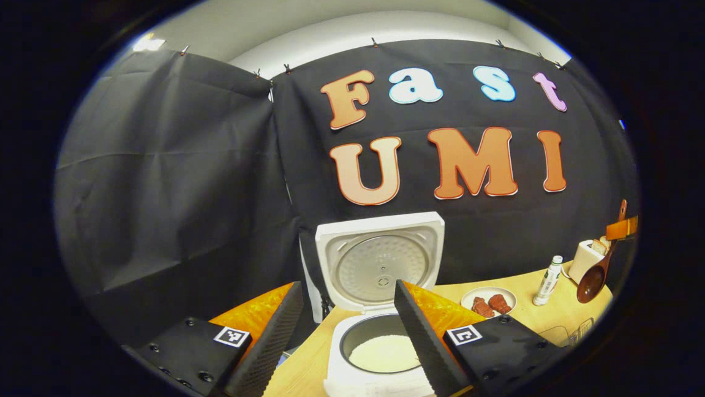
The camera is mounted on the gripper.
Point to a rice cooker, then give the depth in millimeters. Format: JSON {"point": [378, 350], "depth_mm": 326}
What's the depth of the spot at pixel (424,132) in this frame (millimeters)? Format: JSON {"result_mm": 715}
